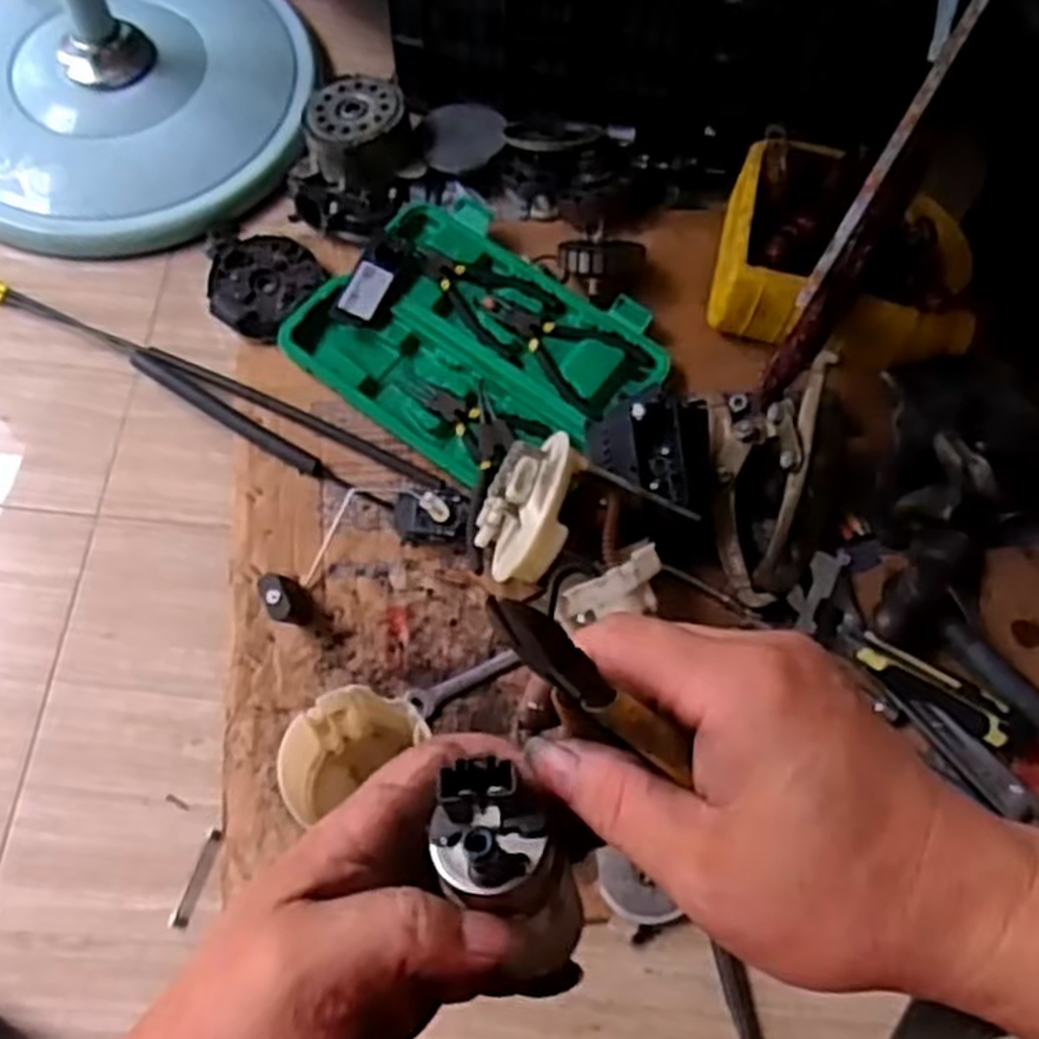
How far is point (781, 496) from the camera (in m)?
0.748
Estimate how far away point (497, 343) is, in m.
0.848
